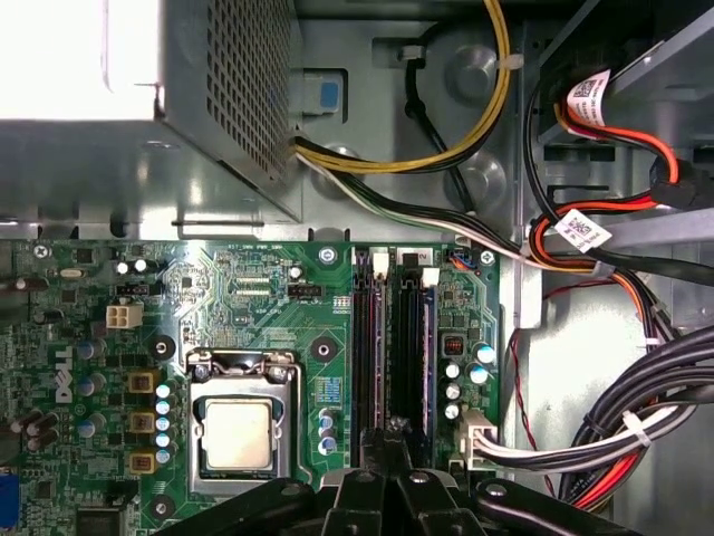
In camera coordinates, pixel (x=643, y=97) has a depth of 146mm.
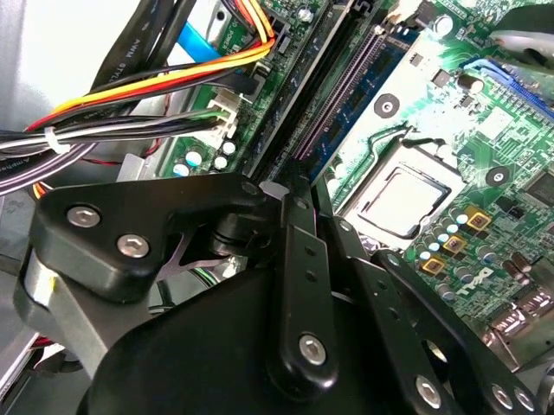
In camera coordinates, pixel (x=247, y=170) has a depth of 155mm.
